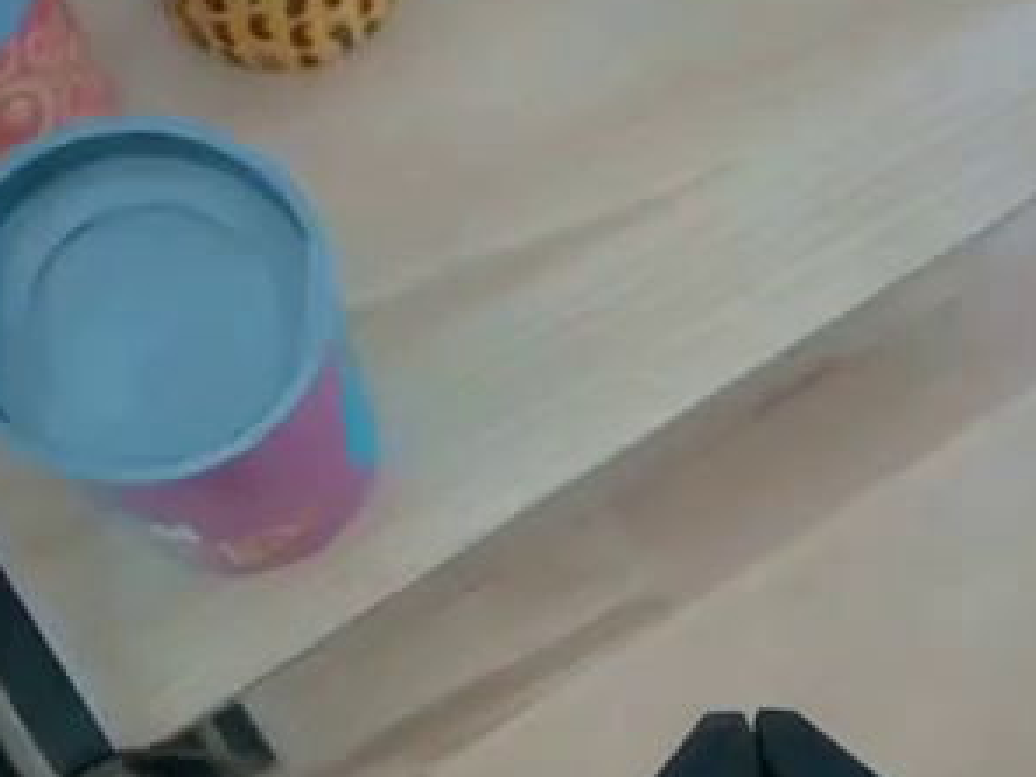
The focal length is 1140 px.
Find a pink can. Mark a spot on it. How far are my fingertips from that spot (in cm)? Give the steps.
Where the fingertips would meet: pixel (741, 759), depth ≈ 11.0 cm
Pink can: pixel (141, 316), depth ≈ 18.4 cm
Forward = object depth - fingertip depth = 18.4 - 11.0 = 7.4 cm
Right of the fingertips ≈ -9.1 cm
Down from the fingertips ≈ -5.9 cm
Straight-line distance = √(forward² + right² + down²) = √(7.4² + (-9.1)² + (-5.9)²) = 13.1 cm
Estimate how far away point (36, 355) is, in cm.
18.1
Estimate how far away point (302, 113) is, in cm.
28.4
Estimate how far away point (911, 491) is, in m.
0.445
